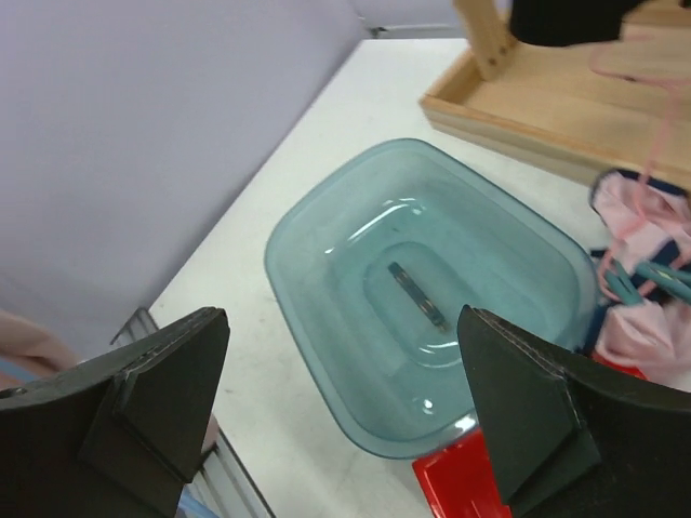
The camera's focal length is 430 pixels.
Let me know the depth of the surface at (383, 125).
[A] 402 millimetres
[B] 692 millimetres
B
How far does the camera sit from the surface at (616, 252)?
[A] 668 millimetres
[B] 348 millimetres
[C] 1285 millimetres
[D] 2470 millimetres
B
Along the viewing direction, how far away is the surface at (489, 337)?
[A] 83 millimetres
[B] 118 millimetres
[C] 40 millimetres
[D] 58 millimetres
B
